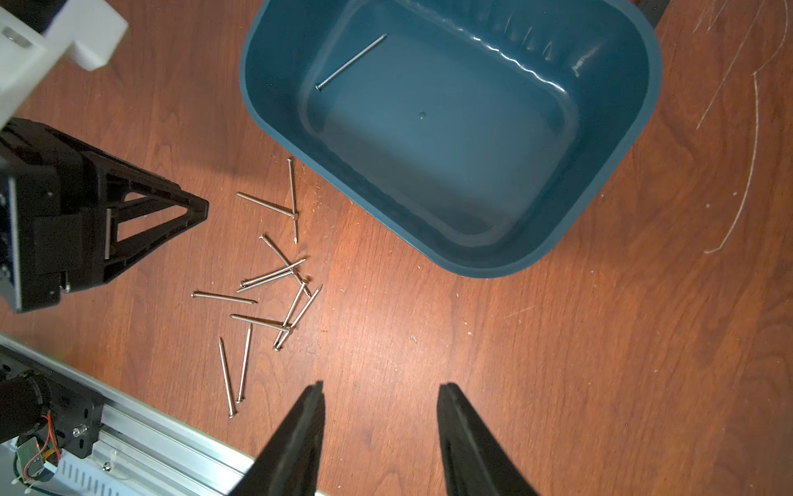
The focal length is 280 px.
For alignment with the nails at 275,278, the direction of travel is left.
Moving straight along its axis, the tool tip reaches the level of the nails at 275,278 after 0.158 m.
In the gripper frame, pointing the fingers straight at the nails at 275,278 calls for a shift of 0.106 m to the left and 0.054 m down.
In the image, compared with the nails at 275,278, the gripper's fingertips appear lower.
